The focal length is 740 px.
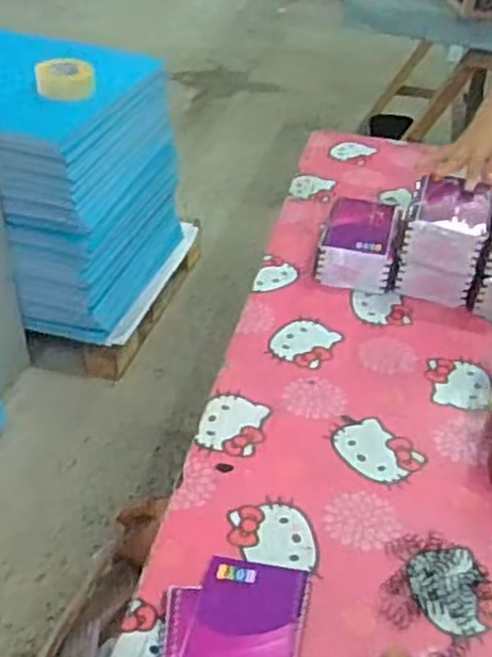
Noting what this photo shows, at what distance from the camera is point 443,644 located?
0.563 m

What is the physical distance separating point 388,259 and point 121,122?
119.2 centimetres

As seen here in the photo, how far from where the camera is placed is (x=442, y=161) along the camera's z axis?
3.075ft

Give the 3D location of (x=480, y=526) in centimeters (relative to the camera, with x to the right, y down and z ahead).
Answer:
(20.9, 17.6, 65.3)

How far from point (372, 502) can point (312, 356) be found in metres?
0.205

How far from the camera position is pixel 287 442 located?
2.402 ft

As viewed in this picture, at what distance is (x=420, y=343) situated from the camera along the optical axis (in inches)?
33.79

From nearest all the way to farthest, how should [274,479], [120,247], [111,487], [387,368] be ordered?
[274,479]
[387,368]
[111,487]
[120,247]

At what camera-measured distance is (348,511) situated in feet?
2.195

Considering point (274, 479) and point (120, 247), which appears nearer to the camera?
point (274, 479)

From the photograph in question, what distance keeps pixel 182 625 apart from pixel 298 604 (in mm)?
90

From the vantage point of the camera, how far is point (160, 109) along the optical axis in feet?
6.636

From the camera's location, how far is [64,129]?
182.9 cm

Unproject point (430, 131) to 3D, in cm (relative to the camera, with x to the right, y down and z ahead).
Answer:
(58.8, -62.4, 234.0)

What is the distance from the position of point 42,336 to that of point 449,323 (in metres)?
1.384

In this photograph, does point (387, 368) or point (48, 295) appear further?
point (48, 295)

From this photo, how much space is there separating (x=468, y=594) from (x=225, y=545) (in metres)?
0.204

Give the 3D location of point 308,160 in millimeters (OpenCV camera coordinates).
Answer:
(106, -284, 1258)

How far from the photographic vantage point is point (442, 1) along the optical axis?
2.119 m

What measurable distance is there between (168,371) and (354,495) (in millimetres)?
1441

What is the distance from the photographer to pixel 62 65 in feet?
5.848

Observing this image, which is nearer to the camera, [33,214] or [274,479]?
[274,479]

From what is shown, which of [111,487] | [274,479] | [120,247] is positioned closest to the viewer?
[274,479]
